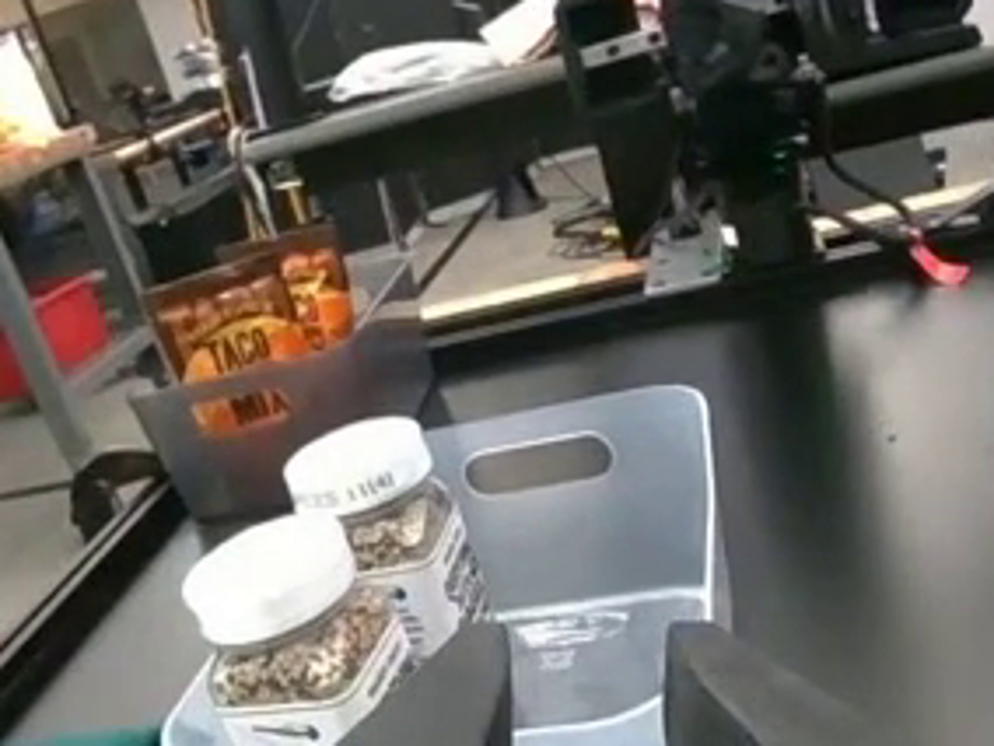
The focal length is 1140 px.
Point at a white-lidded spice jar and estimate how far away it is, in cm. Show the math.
Position in the image: (302, 628)
Opposite edges: (212, 690), (372, 590)
Apparent size = sqrt((372 - 212)^2 + (690 - 590)^2) = 189 px
True size ≈ 4.9 cm
Depth = focal length * true size / apparent size = 1140 * 4.9 / 189 = 29.6 cm
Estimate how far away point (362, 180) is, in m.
1.177
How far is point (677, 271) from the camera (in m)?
0.769
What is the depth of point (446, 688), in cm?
8.9
